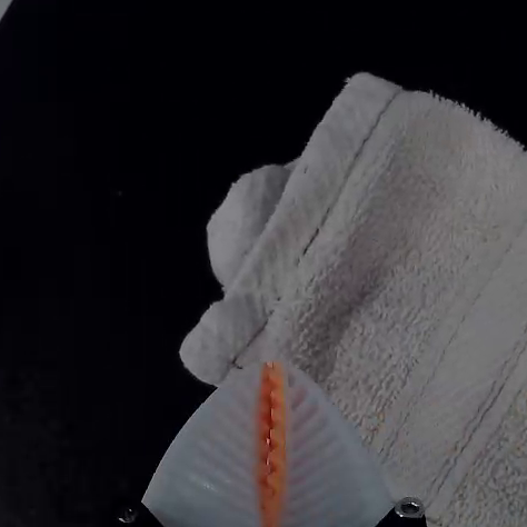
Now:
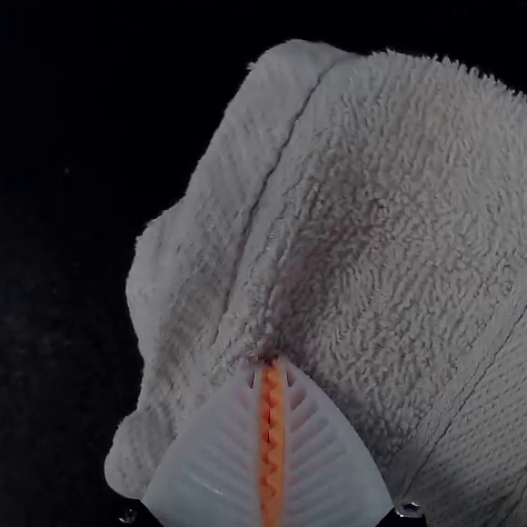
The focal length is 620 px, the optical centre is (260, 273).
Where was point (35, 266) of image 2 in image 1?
[96, 270]
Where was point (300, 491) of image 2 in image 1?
moved
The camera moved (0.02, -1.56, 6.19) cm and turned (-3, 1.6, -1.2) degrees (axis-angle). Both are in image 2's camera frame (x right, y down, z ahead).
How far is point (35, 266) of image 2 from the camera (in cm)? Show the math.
Same point in image 1: (96, 270)
Lens distortion: too large to triangulate
Depth by eye ≈ 22.4 cm
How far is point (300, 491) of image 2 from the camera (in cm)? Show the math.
Same point in image 1: it moved, so can't triangulate
Depth by eye ≈ 10.7 cm
